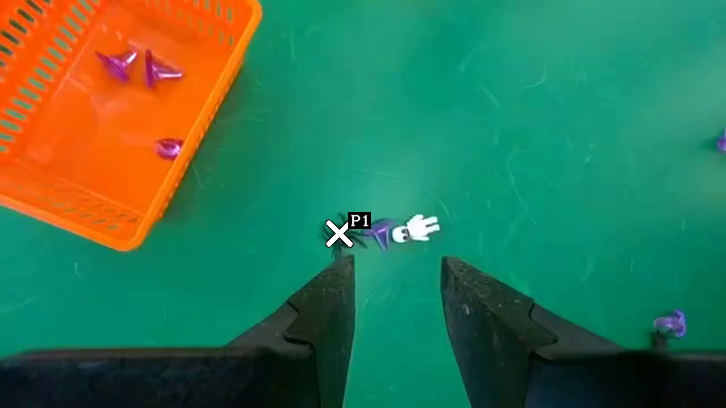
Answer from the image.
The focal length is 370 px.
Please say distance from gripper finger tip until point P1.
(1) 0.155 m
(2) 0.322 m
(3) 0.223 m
1
